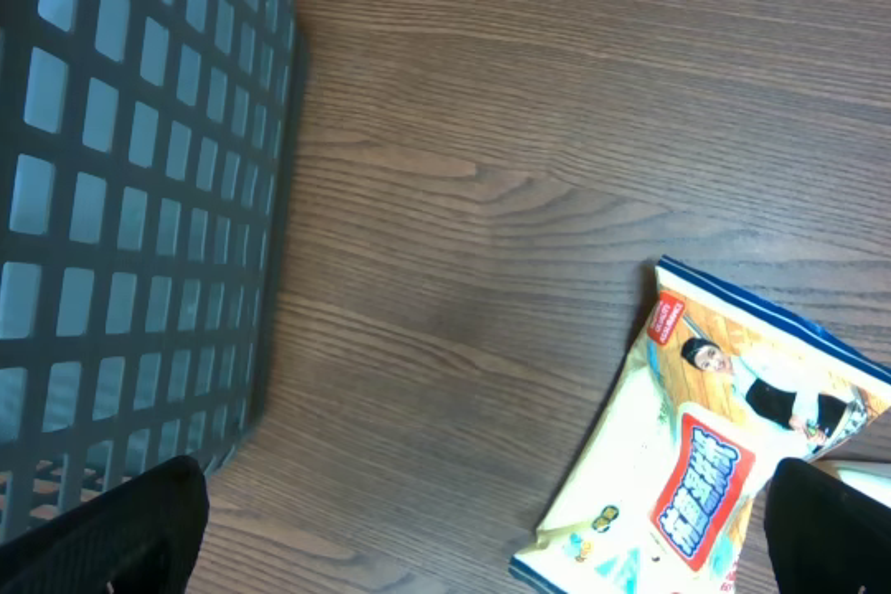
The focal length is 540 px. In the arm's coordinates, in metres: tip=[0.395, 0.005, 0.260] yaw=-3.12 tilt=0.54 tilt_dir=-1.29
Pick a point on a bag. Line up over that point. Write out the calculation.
Bag: at (744, 390)
Spot straight below the gripper: (535, 373)
Gap right in the image ≈ 0.113 m
Gap up in the image ≈ -0.002 m
Image right, in the arm's axes = (cos(yaw), sin(yaw)) = (cos(-3.12), sin(-3.12)) = (-1.000, -0.022)
Image up, in the arm's axes = (-sin(yaw), cos(yaw)) = (0.022, -1.000)
Move = gap right × image right + gap up × image up = 0.113 × (-1.000, -0.022) + (-0.002) × (0.022, -1.000) = (-0.113, 0.000) m
Target = tip + move = (0.395, 0.005) + (-0.113, 0.000) = (0.282, 0.005) m
Length of the move = √((-0.113)² + 0.000²) = 0.113 m
Already lined up (within 0.02 m)? 0.113 ≥ 0.02, so no
